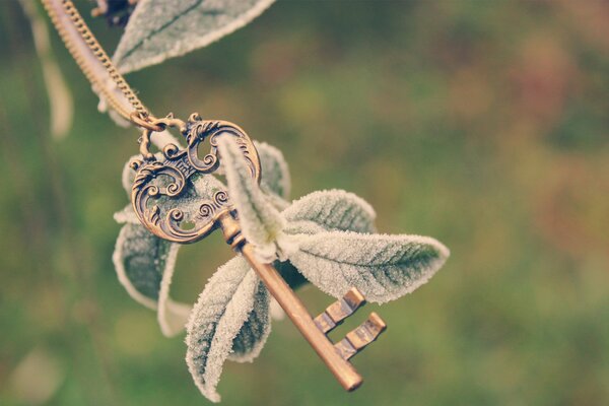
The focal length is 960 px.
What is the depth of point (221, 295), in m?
0.231
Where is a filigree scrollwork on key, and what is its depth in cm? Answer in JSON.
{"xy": [179, 175], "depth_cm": 23.5}
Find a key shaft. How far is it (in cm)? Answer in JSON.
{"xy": [291, 307], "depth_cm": 21.1}
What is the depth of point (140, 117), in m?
0.245
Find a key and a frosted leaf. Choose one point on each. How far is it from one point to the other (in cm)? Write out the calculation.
Key: pixel (234, 238), depth ≈ 22.2 cm
Frosted leaf: pixel (368, 262), depth ≈ 22.9 cm
Offset across the image ≈ 3.2 cm
Depth offset = 22.9 − 22.2 = 0.7 cm
Straight-line distance = √(offset across the image² + depth offset²) = √(3.2² + 0.7²) = 3.3 cm
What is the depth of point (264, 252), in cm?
21.6
